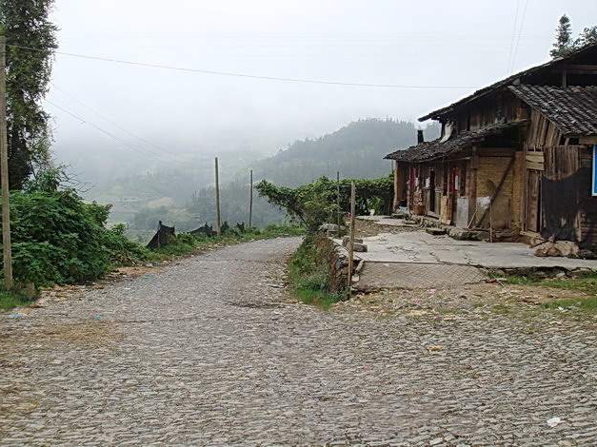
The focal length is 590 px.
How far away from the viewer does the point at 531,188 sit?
641 inches

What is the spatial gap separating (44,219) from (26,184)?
10.7ft

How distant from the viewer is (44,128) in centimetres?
2346

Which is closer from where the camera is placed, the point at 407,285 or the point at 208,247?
the point at 407,285

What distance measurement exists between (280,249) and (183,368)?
66.6 ft

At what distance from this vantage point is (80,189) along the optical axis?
17074 millimetres

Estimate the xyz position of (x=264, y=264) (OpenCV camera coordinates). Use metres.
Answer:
(-1.24, 1.50, 21.25)

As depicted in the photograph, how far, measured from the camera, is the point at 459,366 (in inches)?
267

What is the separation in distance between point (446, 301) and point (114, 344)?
570 cm

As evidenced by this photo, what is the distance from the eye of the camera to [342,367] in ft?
22.9

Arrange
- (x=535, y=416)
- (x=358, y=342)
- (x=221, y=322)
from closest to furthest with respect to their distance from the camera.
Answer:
(x=535, y=416) < (x=358, y=342) < (x=221, y=322)

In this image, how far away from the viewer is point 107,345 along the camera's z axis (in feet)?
26.6

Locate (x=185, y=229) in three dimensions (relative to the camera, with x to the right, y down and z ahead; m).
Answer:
(-13.33, 0.73, 69.05)

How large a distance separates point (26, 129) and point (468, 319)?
20.0 metres

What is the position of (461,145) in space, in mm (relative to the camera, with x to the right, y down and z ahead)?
(4593, -2189, 16643)

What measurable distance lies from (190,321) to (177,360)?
2.74 m

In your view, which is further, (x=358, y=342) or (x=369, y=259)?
(x=369, y=259)

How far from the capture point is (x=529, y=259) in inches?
534

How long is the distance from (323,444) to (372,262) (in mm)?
8211

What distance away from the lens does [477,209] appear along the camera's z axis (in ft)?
57.8

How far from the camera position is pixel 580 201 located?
1391 cm

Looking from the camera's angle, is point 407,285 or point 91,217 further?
point 91,217

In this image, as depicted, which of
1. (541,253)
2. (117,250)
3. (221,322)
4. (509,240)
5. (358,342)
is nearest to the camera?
(358,342)
